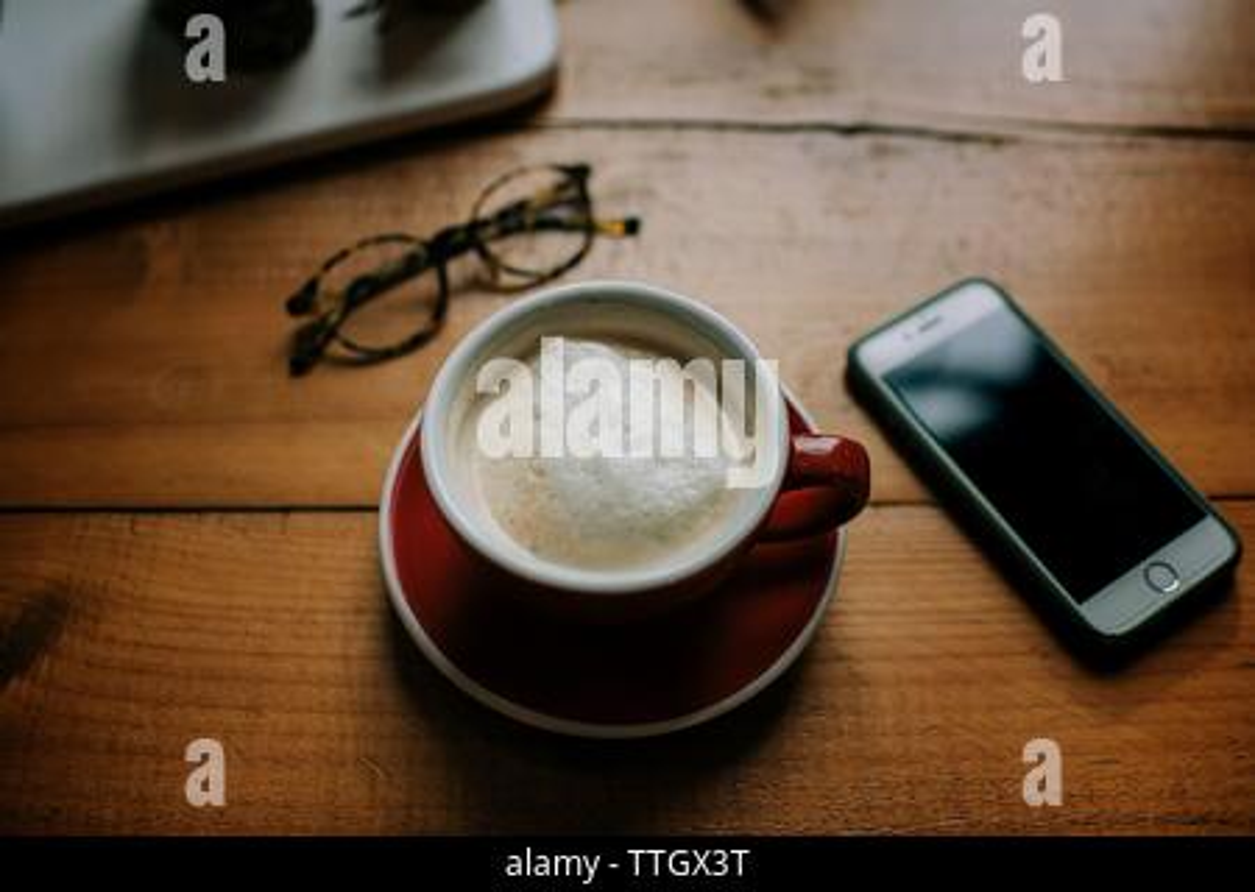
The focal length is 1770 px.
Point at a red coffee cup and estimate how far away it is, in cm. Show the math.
Position in the image: (690, 567)
Opposite edges: (422, 416), (863, 494)
Size in the image = √((863 − 422)² + (494 − 416)²) = 448 px
True size ≈ 13.5 cm
Depth = focal length × true size / size in the image = 1770 × 13.5 / 448 = 53.3 cm
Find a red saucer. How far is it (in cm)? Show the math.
Position in the image: (598, 656)
Opposite edges: (391, 595), (799, 650)
Size in the image = √((799 − 391)² + (650 − 595)²) = 412 px
True size ≈ 13.1 cm
Depth = focal length × true size / size in the image = 1770 × 13.1 / 412 = 56.3 cm
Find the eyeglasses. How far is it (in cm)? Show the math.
Position in the image: (419, 274)
Opposite edges: (294, 338), (589, 199)
Size in the image = √((589 − 294)² + (338 − 199)²) = 326 px
True size ≈ 12.2 cm
Depth = focal length × true size / size in the image = 1770 × 12.2 / 326 = 66.2 cm
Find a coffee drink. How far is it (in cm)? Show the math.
Position in the image: (614, 455)
Opposite edges: (455, 441), (740, 461)
Size in the image = √((740 − 455)² + (461 − 441)²) = 286 px
True size ≈ 8.6 cm
Depth = focal length × true size / size in the image = 1770 × 8.6 / 286 = 53.2 cm
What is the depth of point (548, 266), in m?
0.664
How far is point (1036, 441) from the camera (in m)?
0.614
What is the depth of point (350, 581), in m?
0.598
